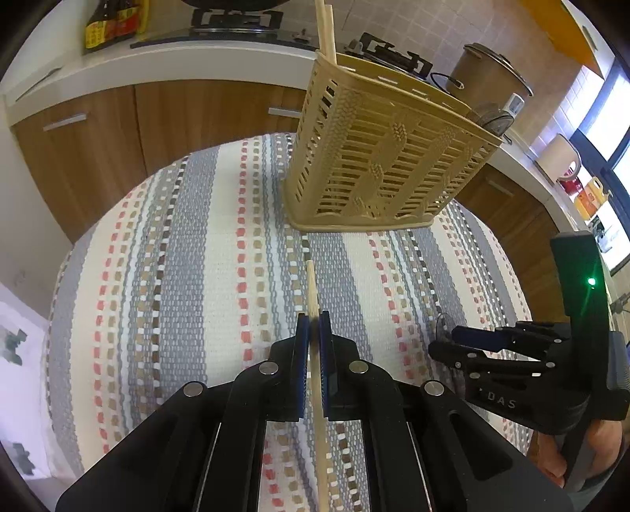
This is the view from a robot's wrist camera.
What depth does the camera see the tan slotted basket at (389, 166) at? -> 17.1cm.
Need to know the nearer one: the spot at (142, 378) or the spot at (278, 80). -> The spot at (142, 378).
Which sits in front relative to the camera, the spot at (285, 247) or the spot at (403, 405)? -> The spot at (403, 405).
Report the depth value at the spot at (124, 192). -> 39.2cm.
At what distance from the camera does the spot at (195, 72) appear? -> 22.4cm.
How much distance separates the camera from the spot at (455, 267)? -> 25.8cm.
